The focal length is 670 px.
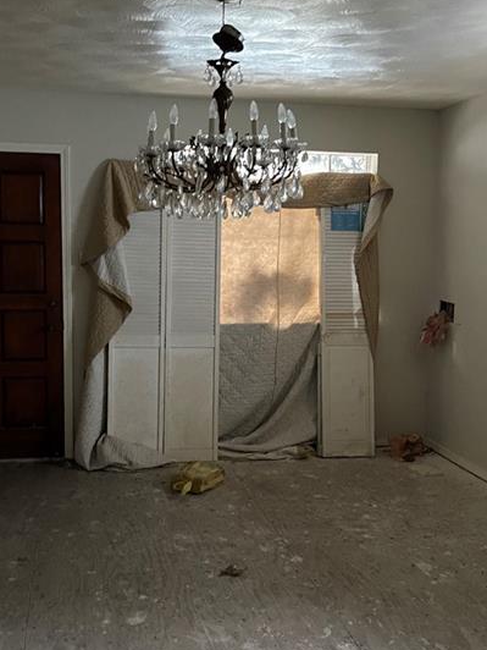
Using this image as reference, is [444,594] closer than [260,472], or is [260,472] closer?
[444,594]

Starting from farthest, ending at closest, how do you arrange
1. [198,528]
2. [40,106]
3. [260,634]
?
[40,106] → [198,528] → [260,634]

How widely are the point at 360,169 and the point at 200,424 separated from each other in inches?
85.9

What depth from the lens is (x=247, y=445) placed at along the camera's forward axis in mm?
4823

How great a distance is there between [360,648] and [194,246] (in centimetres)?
279

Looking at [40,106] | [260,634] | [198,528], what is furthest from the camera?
[40,106]

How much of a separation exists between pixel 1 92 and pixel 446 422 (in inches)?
149

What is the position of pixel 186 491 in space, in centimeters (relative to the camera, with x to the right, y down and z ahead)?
(-35, 101, 407)

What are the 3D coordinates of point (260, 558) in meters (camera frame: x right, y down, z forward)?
(0.08, 1.13, 3.27)

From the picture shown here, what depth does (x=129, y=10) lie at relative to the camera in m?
2.76

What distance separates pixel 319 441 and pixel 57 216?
7.89 ft

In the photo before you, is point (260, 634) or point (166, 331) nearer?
point (260, 634)

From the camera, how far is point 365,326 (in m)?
4.88

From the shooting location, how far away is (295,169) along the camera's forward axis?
2537 mm

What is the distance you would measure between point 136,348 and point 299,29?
2337mm

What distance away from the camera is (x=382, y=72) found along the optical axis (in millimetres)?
3849

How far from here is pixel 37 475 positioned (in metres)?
4.31

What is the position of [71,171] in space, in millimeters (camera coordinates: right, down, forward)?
(-1144, -1018, 4422)

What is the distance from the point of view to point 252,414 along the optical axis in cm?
495

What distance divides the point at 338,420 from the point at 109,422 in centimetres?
163

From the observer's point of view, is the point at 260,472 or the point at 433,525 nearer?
the point at 433,525

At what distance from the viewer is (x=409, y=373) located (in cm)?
511

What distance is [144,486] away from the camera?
165 inches
